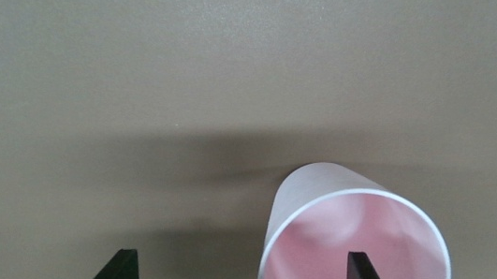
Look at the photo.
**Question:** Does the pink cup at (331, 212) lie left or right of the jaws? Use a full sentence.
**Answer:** The pink cup at (331, 212) lies to the gripper's right.

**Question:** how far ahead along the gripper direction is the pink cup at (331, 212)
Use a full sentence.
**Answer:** In the gripper's forward direction, the gap from the tips to the pink cup at (331, 212) measures 5.3 centimeters.

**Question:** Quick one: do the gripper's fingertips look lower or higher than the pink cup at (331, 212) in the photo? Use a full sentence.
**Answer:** In the photo, the gripper's fingertips appear lower than the pink cup at (331, 212).

